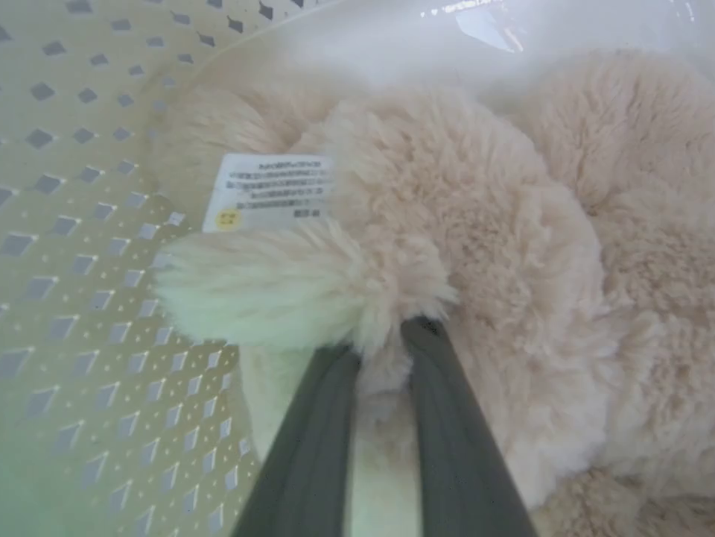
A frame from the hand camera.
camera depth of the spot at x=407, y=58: 6.2 inches
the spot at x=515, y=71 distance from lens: 6.1 inches
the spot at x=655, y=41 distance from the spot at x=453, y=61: 3.5 inches
